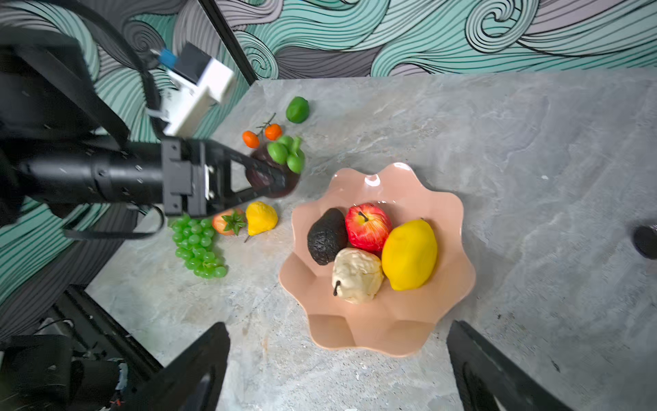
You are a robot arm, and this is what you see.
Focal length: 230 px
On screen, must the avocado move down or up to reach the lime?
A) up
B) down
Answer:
A) up
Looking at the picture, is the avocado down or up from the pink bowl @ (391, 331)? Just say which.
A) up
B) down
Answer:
A) up
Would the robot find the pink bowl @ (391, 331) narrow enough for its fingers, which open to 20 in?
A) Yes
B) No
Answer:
A) Yes
